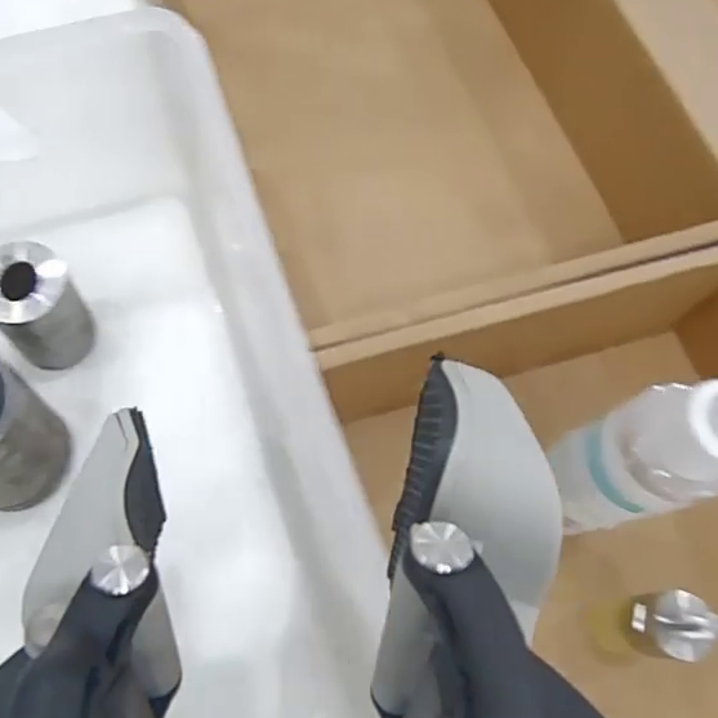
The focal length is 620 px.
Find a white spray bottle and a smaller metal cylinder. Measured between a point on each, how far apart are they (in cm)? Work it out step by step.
White spray bottle: at (679, 447), depth ≈ 17.5 cm
Smaller metal cylinder: at (35, 299), depth ≈ 24.5 cm
Gap in the image plane ≈ 22.4 cm
Depth gap = 24.5 − 17.5 = 7.0 cm
Total distance = √(gap in the image plane² + depth gap²) = √(22.4² + 7.0²) = 23.5 cm
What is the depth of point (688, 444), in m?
0.173
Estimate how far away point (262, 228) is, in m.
0.206
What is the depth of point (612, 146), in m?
0.314
